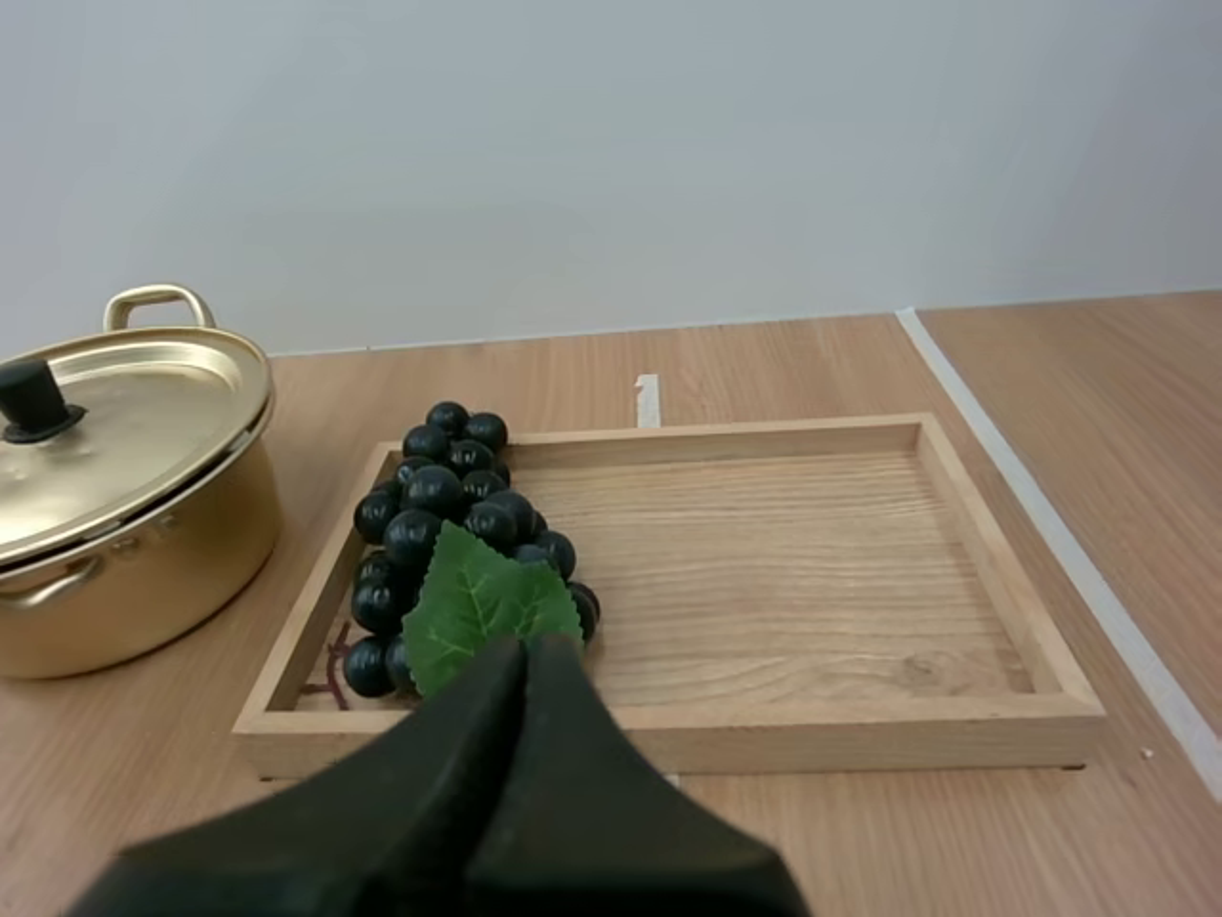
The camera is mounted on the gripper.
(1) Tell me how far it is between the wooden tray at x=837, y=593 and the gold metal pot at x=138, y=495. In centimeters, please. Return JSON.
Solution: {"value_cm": 25.1}
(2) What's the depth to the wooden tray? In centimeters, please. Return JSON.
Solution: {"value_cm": 27.6}
